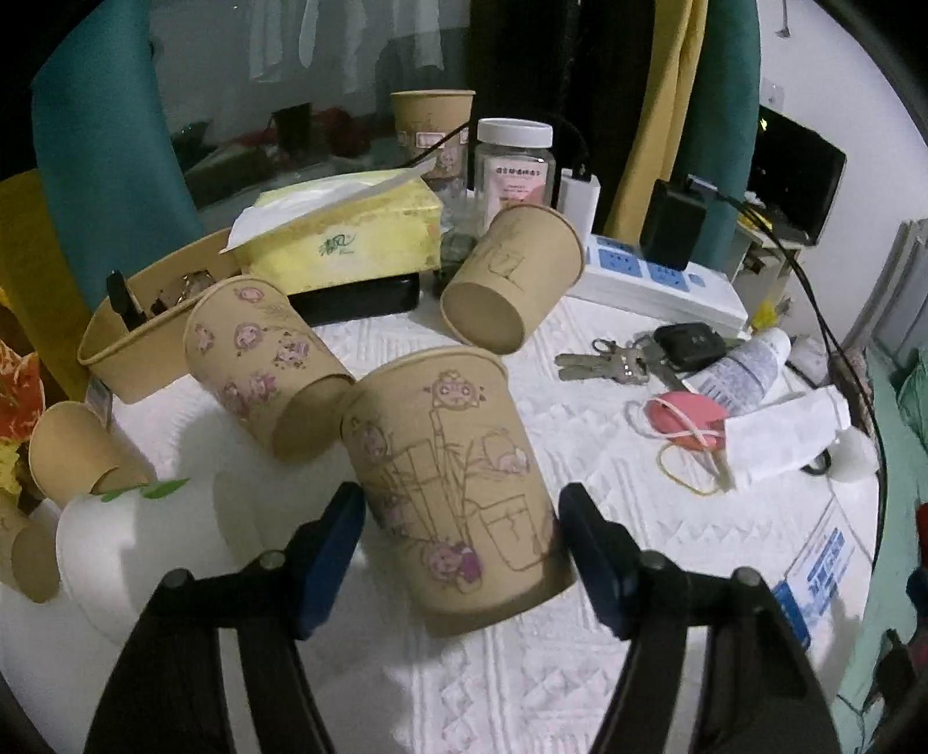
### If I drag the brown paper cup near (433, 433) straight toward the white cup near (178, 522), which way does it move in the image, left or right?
left

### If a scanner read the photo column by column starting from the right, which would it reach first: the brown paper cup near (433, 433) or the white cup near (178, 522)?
the brown paper cup

